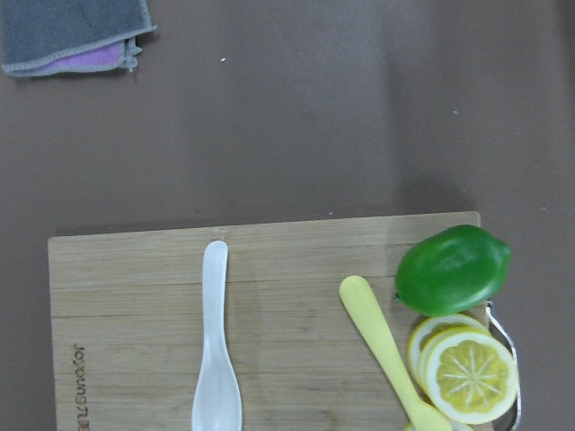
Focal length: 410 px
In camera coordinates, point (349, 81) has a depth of 32.4 cm.
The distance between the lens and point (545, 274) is 29.8 cm.
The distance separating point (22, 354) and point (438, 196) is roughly 37.4 cm.
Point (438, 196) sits 31.1 cm from the camera.
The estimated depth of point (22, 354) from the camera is 36.1 cm.
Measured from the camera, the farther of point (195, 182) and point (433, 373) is point (195, 182).
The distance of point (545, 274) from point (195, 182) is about 27.5 cm.
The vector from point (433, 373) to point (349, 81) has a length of 22.0 cm.
